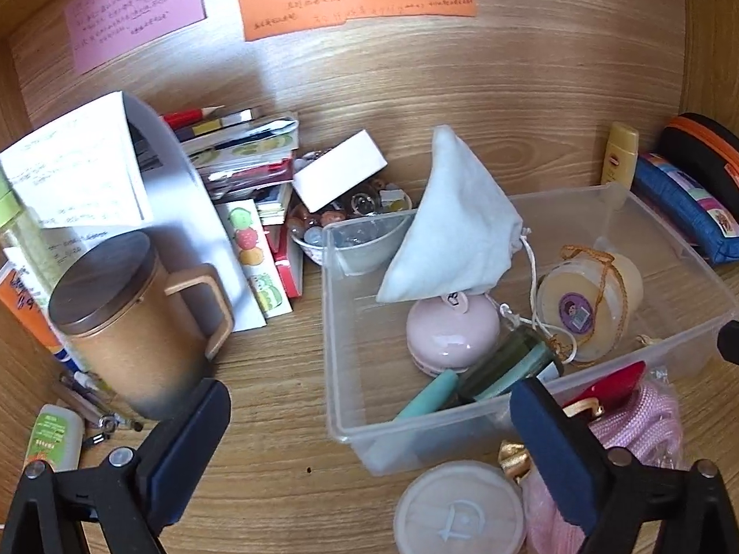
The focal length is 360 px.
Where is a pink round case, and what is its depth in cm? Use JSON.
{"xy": [453, 334], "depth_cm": 20.9}
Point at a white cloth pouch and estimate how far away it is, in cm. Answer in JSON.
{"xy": [453, 222], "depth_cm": 18.2}
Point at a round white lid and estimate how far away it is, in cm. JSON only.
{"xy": [458, 523], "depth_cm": 13.5}
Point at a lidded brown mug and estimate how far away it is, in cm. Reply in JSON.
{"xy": [134, 326], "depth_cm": 17.4}
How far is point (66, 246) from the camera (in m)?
0.204
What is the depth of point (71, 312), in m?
0.154
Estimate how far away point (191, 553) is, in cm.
14.9
